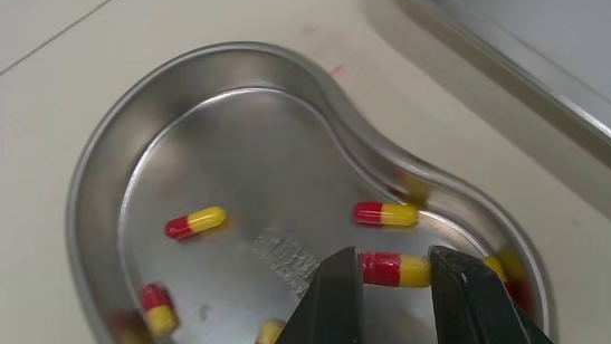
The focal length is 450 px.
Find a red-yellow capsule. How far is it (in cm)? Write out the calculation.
Pixel: (182, 227)
Edge pixels: (165, 233), (224, 212)
Apparent size = sqrt((224 - 165)^2 + (233 - 212)^2) = 63 px
Real size: about 2.3 cm
Depth = focal length * real size / apparent size = 450 * 2.3 / 63 = 16.4 cm
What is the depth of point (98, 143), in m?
0.169
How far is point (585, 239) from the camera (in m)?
0.150
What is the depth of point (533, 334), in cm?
6.9
